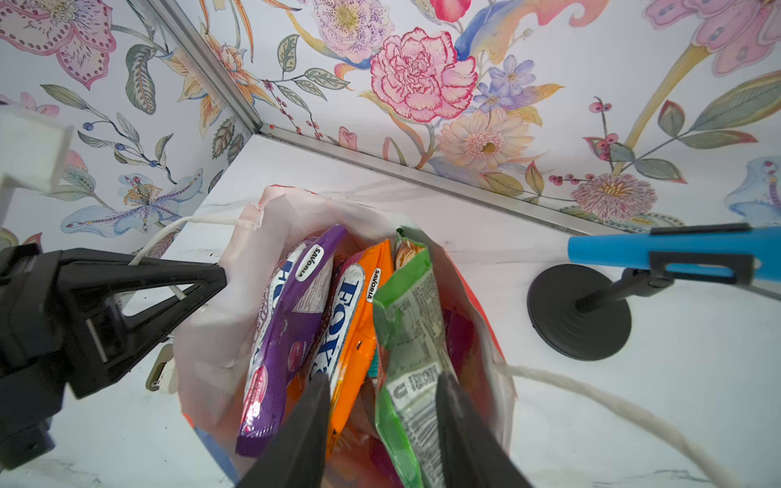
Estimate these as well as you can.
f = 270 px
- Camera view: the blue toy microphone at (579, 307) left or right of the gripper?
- right
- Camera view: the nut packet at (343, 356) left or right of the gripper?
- left
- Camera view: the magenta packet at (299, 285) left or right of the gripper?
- left
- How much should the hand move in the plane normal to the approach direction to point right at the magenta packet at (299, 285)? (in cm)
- left by 5.1 cm; down by 2.2 cm
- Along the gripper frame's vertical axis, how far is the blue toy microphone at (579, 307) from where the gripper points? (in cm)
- down by 14.5 cm
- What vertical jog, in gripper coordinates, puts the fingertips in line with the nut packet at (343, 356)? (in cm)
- down by 6.3 cm
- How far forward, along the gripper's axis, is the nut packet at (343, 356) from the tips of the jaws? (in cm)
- roughly 6.5 cm
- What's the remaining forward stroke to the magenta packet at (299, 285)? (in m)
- roughly 0.083 m
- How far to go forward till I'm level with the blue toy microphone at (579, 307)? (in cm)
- roughly 19.9 cm
